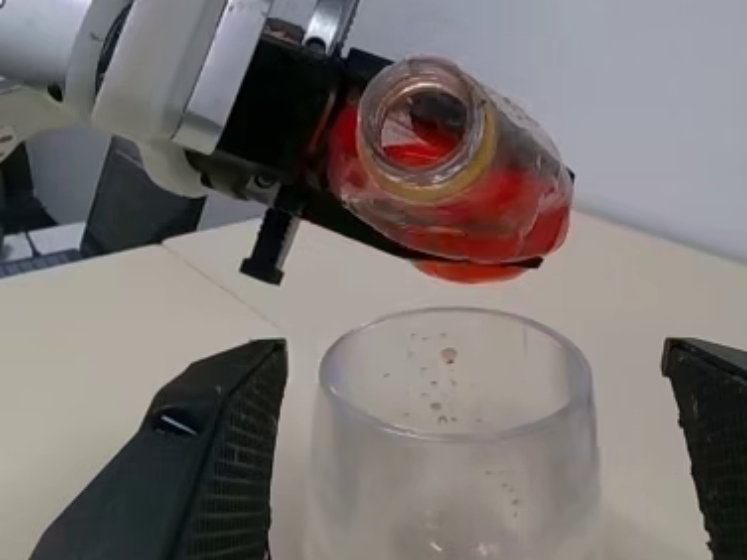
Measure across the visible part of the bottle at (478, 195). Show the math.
Actual size ≈ 6.0 cm
Edge pixels: (360, 98), (548, 252)
Apparent size = √((548 - 360)² + (252 - 98)²) = 243 px
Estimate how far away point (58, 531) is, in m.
0.063
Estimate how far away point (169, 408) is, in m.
0.076
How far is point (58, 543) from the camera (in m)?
0.062
